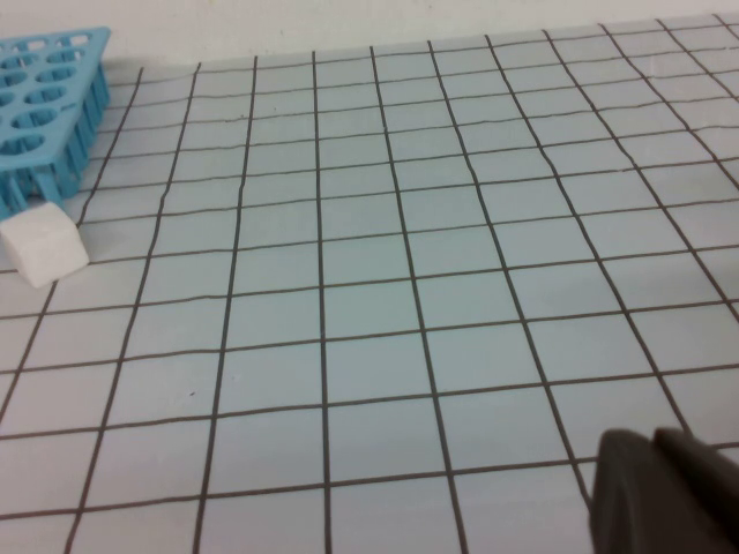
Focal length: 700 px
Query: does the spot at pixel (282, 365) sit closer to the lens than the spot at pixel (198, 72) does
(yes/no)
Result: Yes
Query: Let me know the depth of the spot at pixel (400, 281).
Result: ~34.1 centimeters
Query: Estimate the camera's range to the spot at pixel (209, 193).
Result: ~40.6 centimeters
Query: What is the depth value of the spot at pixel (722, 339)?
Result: ~30.1 centimeters
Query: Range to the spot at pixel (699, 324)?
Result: ~30.8 centimeters
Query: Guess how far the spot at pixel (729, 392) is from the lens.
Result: ~28.1 centimeters
